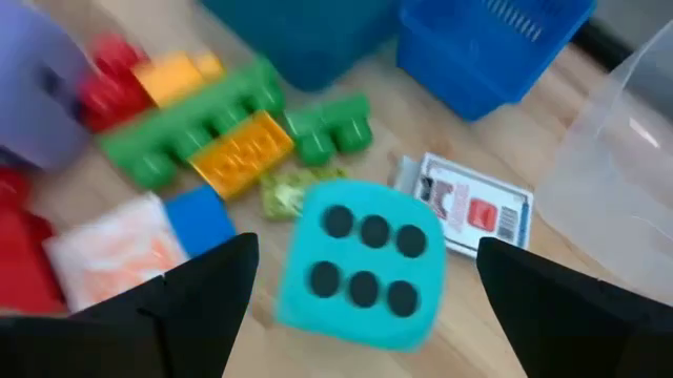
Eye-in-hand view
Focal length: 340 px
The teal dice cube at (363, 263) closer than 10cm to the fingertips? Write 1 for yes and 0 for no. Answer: 1
